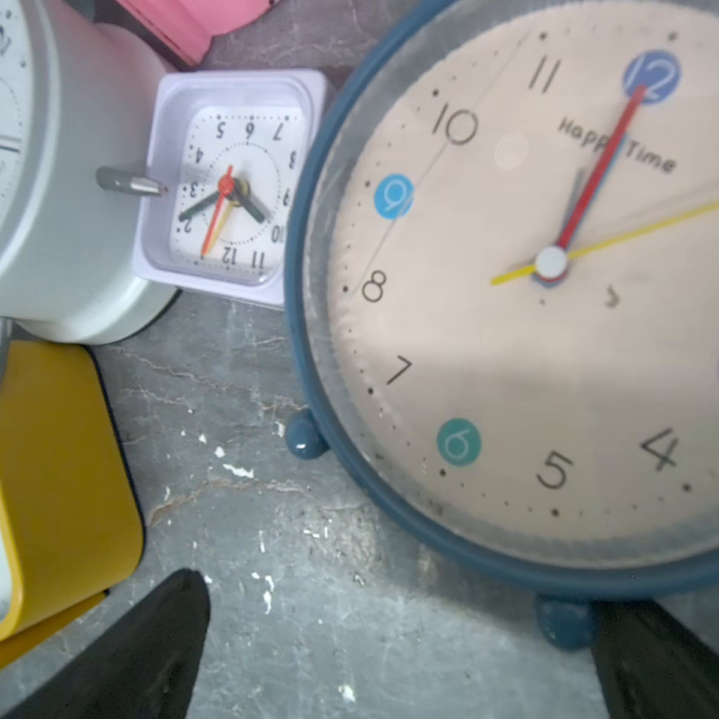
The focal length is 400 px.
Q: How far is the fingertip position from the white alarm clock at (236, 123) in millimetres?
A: 131 mm from the fingertips.
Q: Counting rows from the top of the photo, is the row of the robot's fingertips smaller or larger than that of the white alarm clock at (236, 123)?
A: The row number is larger for the robot's fingertips.
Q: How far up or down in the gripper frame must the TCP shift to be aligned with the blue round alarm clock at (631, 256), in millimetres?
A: Move 68 mm up.
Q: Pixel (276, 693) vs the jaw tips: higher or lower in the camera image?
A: Pixel (276, 693) is lower in the camera image.
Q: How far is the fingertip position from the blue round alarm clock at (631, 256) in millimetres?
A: 87 mm from the fingertips.
